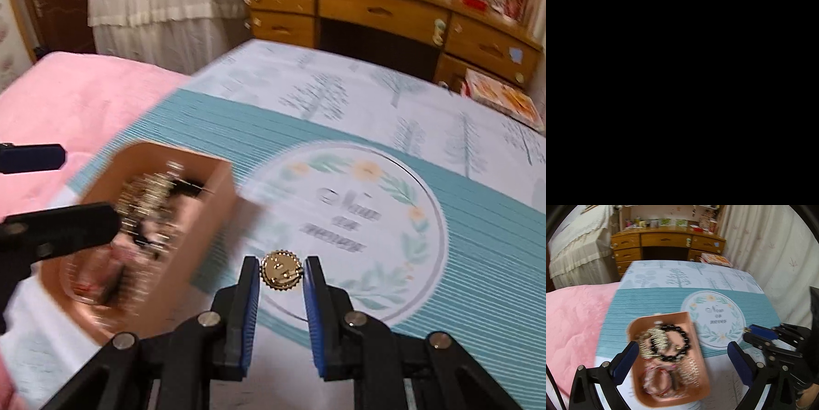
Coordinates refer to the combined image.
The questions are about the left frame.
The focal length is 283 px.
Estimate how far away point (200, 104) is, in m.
0.380
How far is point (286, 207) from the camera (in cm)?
26.1
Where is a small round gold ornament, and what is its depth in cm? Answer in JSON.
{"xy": [280, 269], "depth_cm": 12.0}
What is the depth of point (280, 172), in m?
0.289
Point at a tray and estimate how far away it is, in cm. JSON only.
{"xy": [206, 223], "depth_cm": 22.0}
